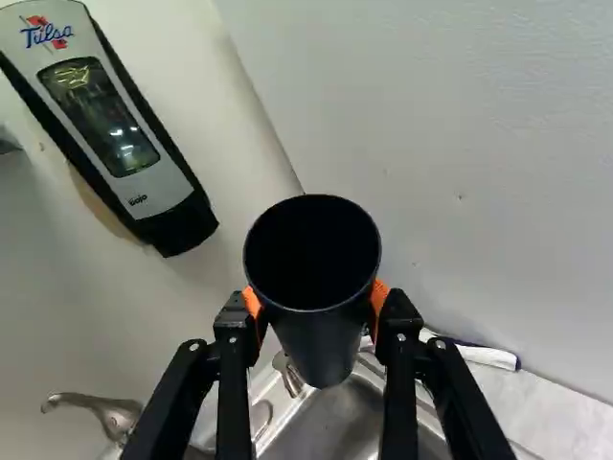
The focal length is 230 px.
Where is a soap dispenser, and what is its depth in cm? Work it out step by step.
Pixel: (116, 124)
Edges: (61, 151), (143, 98)
Apparent span = √((143 − 61)² + (151 − 98)²) = 98 px
Physical span ≈ 10.4 cm
Distance from the camera = focal length × physical span ÷ apparent span = 230 × 10.4 ÷ 98 = 24.4 cm
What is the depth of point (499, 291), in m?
0.259
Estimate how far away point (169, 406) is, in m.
0.091
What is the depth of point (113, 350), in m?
0.349
